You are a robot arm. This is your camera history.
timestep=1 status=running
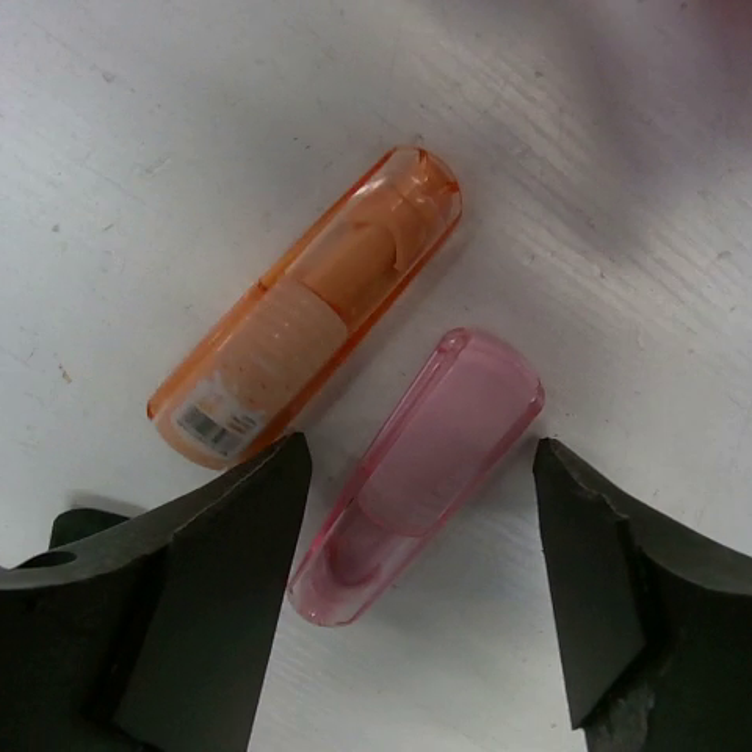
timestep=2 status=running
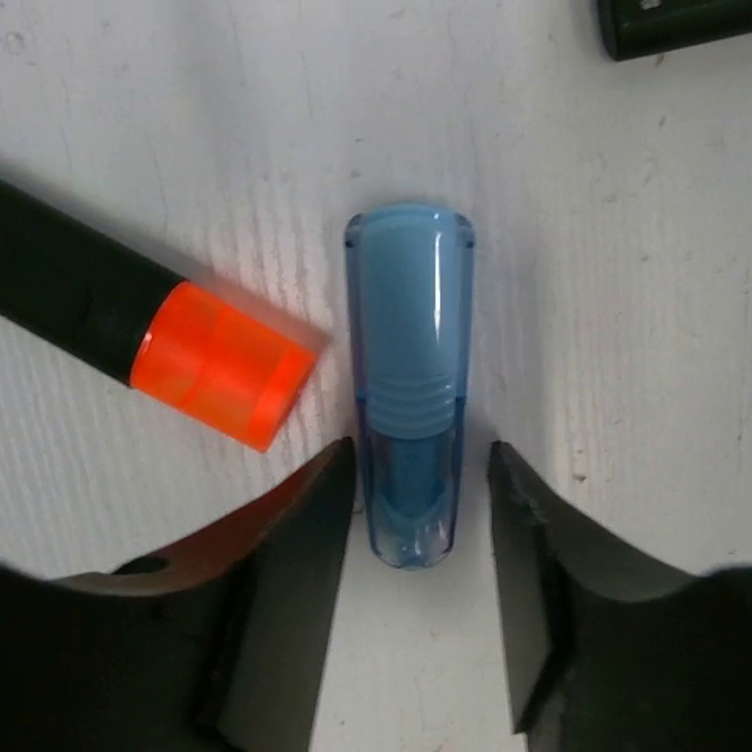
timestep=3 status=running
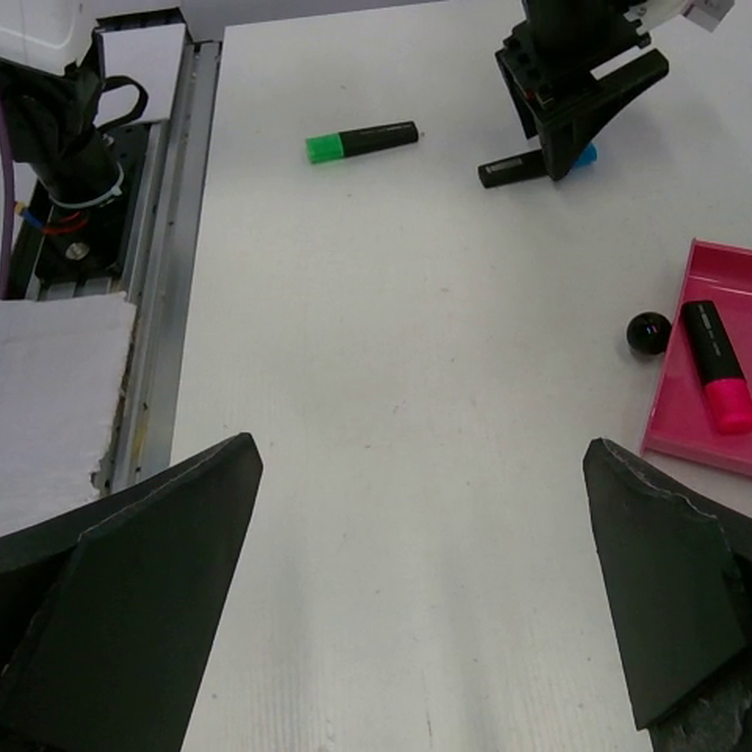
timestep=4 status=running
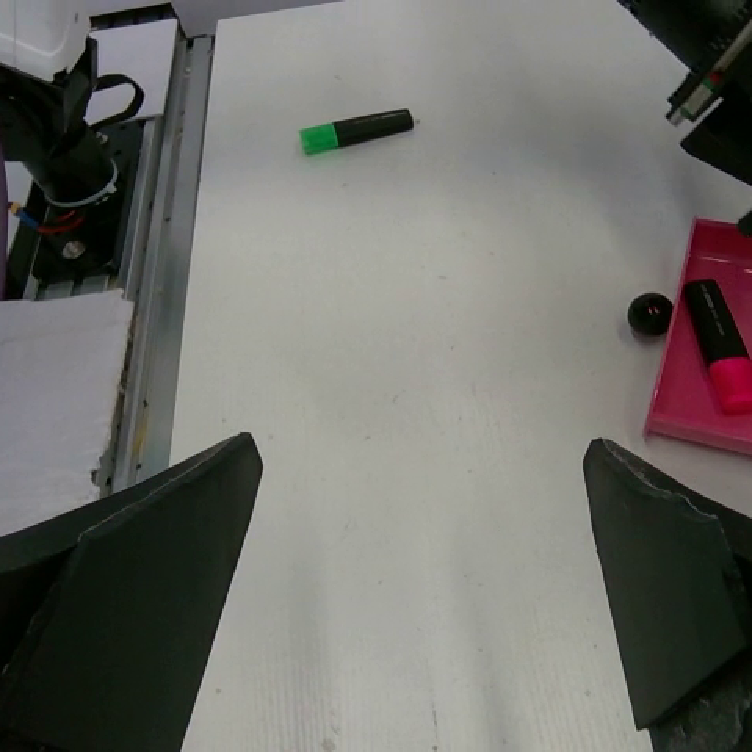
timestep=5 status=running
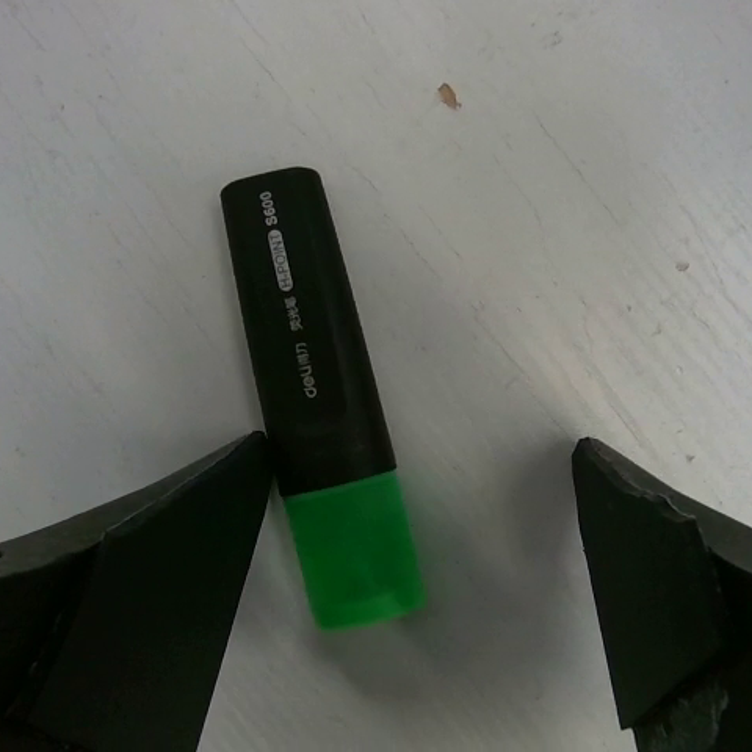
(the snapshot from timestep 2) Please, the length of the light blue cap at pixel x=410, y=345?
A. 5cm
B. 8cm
B

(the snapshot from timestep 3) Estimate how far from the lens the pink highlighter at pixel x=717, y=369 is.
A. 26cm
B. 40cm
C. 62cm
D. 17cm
B

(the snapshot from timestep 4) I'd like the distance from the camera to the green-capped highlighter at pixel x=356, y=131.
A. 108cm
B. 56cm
B

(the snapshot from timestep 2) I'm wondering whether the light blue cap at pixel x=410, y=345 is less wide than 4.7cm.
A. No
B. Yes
B

